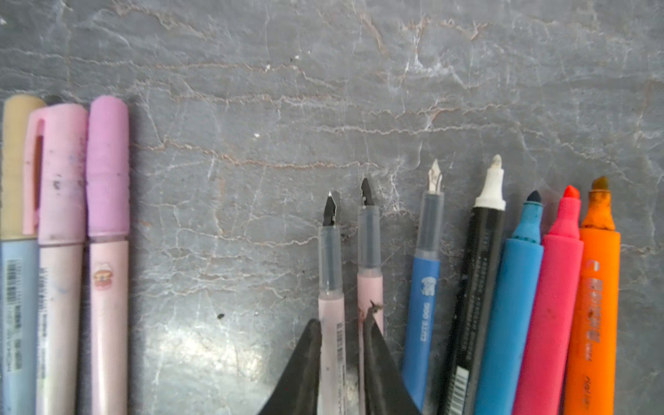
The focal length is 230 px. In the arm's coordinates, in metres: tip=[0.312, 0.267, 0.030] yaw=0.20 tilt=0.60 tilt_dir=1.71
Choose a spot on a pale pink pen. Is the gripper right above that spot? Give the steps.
Pale pink pen: at (329, 287)
Spot straight below the gripper: (338, 326)
Offset right in the image: about -0.004 m
Offset up in the image: about 0.015 m
Image right, in the arm's axes = (cos(yaw), sin(yaw)) = (cos(0.20), sin(0.20)) = (0.980, 0.199)
Image up, in the arm's axes = (-sin(yaw), cos(yaw)) = (-0.199, 0.980)
Move = offset right * image right + offset up * image up = -0.004 * (0.980, 0.199) + 0.015 * (-0.199, 0.980) = (-0.007, 0.014) m
Goal = tip + move = (0.312, 0.267) + (-0.007, 0.014) = (0.305, 0.281) m
Distance to move = sqrt((-0.007)^2 + 0.014^2) = 0.016 m
Lined up (within 0.02 m)? 0.016 < 0.02, so yes
